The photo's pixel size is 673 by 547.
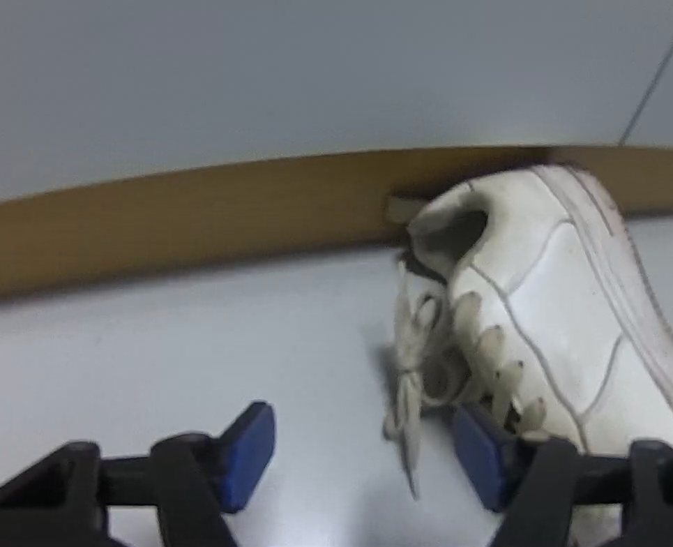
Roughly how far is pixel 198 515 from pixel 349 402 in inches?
7.67

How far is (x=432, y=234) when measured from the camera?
289mm

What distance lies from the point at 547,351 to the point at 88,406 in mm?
221

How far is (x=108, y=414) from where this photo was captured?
9.52 inches

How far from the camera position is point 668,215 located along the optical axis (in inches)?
15.66

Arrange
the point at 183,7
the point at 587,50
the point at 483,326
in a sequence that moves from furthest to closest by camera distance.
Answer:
the point at 587,50 → the point at 483,326 → the point at 183,7

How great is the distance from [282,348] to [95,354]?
10.4 centimetres

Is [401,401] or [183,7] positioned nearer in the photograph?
[183,7]

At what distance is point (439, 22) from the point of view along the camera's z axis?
0.201m

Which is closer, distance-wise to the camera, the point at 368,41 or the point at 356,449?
the point at 368,41

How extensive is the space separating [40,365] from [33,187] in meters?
0.101

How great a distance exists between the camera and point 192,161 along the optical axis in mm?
230

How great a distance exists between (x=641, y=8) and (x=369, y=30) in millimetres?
147

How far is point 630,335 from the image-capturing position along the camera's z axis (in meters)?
0.191

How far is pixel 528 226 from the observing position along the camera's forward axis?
226mm

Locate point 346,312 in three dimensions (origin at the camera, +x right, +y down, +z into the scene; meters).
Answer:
(0.006, 0.022, 0.296)

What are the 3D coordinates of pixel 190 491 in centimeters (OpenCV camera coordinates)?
(-2.5, 3.6, 8.0)

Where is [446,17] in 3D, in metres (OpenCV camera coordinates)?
(0.046, -0.110, 0.200)

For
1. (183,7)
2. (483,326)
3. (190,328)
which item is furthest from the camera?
(190,328)

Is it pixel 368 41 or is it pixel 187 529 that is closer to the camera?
pixel 187 529

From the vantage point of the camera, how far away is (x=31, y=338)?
259mm

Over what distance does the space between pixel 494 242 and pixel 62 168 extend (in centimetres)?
19.6

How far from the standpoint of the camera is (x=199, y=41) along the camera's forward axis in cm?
18.2
